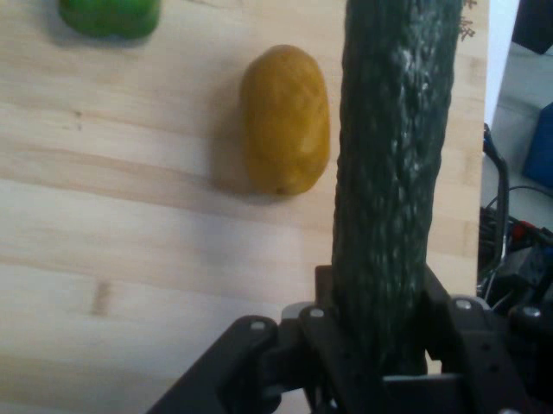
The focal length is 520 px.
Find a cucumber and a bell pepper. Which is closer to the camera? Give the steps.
Cucumber: pixel (400, 40), depth ≈ 13.0 cm
Bell pepper: pixel (130, 19), depth ≈ 31.3 cm
Compare the depths: 13.0 < 31.3
Closer to the camera: cucumber
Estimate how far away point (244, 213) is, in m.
0.325
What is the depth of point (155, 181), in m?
0.323
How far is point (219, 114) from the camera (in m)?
0.339
